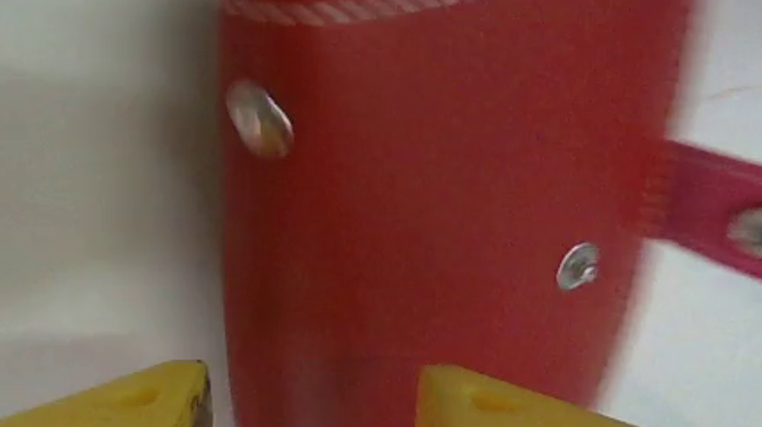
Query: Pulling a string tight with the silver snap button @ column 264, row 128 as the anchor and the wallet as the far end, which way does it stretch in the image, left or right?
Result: Right.
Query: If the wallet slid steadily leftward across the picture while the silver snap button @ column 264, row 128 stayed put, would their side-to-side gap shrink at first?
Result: Yes.
